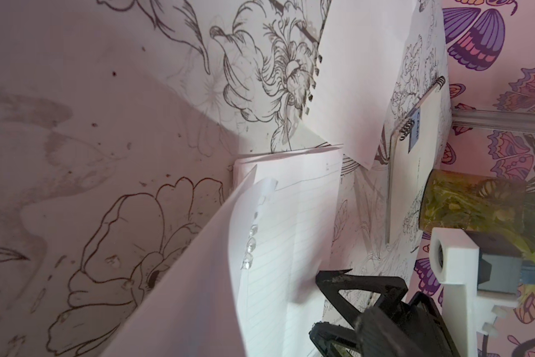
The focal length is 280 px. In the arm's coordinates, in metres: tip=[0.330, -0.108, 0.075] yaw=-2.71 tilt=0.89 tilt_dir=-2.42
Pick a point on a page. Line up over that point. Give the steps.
Page: pixel (366, 27)
Going straight down, the gripper lands at: (162, 254)
Offset right in the picture ≈ 0.212 m
Offset up in the picture ≈ 0.123 m
Picture right, in the arm's axes = (cos(yaw), sin(yaw)) = (cos(-2.71), sin(-2.71)) = (-0.908, -0.418)
Picture up, in the arm's axes = (-sin(yaw), cos(yaw)) = (0.418, -0.908)
Move = offset right × picture right + offset up × picture up = 0.212 × (-0.908, -0.418) + 0.123 × (0.418, -0.908) = (-0.141, -0.200) m
Goal = tip + move = (0.330, -0.108) + (-0.141, -0.200) = (0.189, -0.308) m
Distance to move = √((-0.141)² + (-0.200)²) = 0.245 m
Lined up before the move (within 0.02 m)? 0.245 ≥ 0.02, so no
